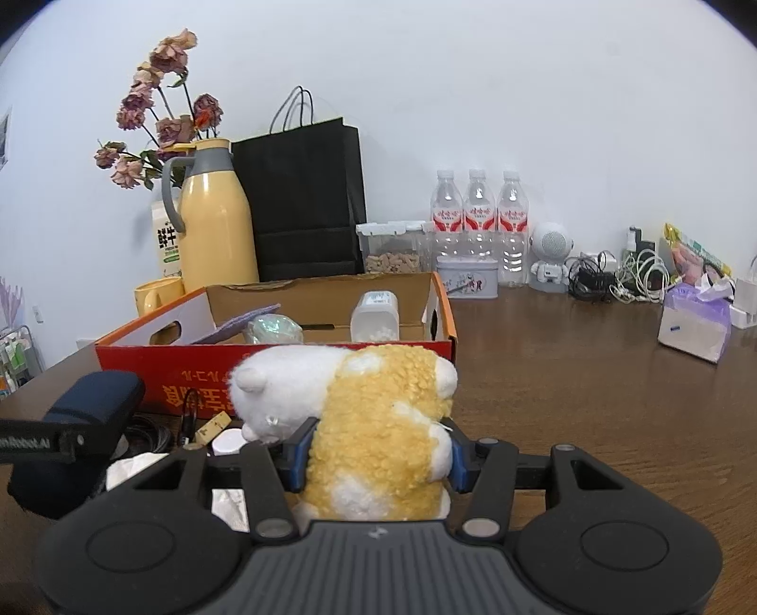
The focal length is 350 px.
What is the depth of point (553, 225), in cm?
58.3
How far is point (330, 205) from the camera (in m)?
0.587
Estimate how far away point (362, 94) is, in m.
0.593
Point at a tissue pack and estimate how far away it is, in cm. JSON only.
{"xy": [682, 317], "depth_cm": 31.9}
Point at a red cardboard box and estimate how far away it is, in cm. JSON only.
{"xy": [154, 347], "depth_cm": 24.6}
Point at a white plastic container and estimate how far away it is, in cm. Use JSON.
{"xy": [374, 321], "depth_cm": 31.8}
